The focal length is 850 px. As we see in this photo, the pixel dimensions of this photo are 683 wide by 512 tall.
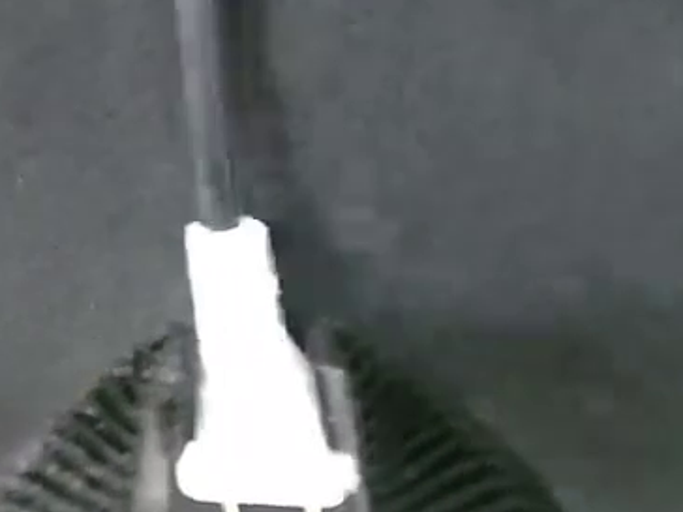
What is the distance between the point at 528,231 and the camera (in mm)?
109

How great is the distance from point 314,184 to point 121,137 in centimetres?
2.8

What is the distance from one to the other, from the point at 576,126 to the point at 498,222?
0.02 metres

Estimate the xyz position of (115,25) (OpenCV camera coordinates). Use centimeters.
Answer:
(-2.9, -2.9, 10.6)

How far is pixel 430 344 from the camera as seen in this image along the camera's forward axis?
0.403 feet

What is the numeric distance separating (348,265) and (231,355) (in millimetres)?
21

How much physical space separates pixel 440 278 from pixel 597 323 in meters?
0.02

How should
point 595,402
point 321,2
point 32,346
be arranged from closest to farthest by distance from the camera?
1. point 321,2
2. point 595,402
3. point 32,346

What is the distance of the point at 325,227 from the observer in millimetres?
116

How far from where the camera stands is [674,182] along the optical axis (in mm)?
102

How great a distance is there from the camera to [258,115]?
10.9cm

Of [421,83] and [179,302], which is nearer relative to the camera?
[421,83]

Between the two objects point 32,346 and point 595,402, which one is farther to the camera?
point 32,346

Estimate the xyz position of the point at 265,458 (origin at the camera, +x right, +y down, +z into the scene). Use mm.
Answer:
(-11, 29, 121)

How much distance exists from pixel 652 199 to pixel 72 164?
0.254 ft

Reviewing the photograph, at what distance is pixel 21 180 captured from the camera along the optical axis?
0.12 metres

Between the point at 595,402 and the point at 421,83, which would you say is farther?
the point at 595,402

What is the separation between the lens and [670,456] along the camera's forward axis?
124 mm

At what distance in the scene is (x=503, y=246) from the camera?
0.365 feet

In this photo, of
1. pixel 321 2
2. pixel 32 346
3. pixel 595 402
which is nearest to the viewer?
pixel 321 2

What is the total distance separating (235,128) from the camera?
0.363ft

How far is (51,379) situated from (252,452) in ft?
0.15

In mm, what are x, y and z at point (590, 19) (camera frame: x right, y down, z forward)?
(27, -26, 93)
